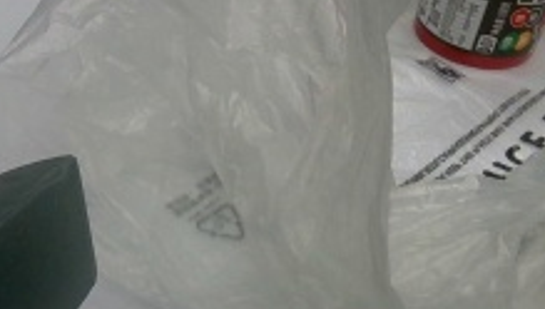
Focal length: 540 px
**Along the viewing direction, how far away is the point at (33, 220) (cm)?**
about 7.7 cm

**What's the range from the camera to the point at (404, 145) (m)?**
about 0.222 m

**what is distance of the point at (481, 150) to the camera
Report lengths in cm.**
about 22.2 cm

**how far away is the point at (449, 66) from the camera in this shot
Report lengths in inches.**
about 10.4 in

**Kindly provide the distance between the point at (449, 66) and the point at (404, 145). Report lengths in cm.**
about 6.6 cm

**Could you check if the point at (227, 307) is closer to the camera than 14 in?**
yes

